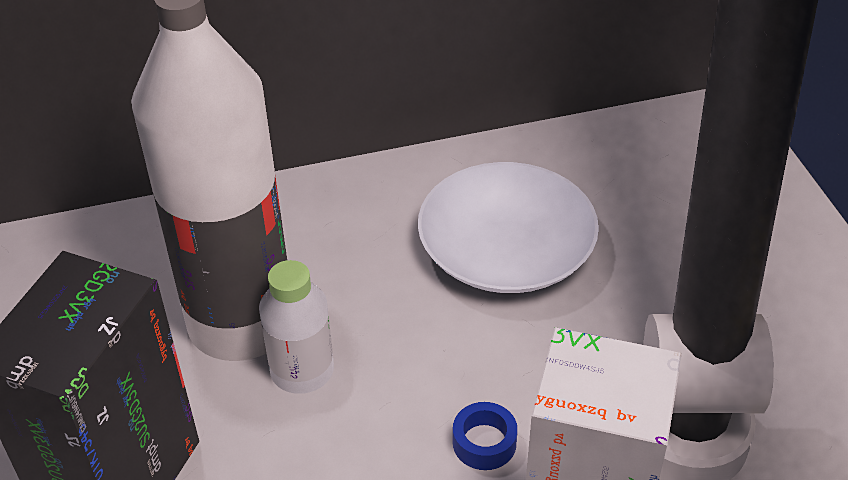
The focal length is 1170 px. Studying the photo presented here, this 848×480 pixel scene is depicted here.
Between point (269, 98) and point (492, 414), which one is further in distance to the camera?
point (269, 98)

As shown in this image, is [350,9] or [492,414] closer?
[492,414]

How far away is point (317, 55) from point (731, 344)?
44.0cm

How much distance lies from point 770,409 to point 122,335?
48.3 centimetres

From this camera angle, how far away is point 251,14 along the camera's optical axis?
0.95 metres

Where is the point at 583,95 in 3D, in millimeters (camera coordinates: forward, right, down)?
(1116, 152, -138)

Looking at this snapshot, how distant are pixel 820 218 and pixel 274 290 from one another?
496 millimetres

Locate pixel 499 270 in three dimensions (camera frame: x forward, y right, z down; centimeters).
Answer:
(98.2, 6.3, 2.6)

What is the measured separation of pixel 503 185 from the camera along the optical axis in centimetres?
103.4

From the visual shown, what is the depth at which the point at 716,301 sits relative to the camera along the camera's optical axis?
0.74 meters

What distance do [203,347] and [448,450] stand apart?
21.4 cm

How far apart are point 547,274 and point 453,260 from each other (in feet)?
0.26

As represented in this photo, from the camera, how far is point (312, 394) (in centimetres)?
90.0

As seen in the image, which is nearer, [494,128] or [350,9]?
[350,9]

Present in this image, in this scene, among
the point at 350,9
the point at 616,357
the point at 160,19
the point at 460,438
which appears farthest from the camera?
the point at 350,9

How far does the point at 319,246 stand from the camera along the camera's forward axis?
1.01 m

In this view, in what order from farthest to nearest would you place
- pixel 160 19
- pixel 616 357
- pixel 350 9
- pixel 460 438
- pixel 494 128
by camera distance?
pixel 494 128 → pixel 350 9 → pixel 460 438 → pixel 160 19 → pixel 616 357

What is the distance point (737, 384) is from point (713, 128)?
0.614ft

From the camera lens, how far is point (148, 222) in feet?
3.39

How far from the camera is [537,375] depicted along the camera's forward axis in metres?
0.91

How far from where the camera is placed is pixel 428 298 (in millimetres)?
967

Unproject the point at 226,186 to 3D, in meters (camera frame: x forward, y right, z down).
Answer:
(0.793, -0.134, -0.036)

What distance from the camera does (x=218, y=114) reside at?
2.483ft
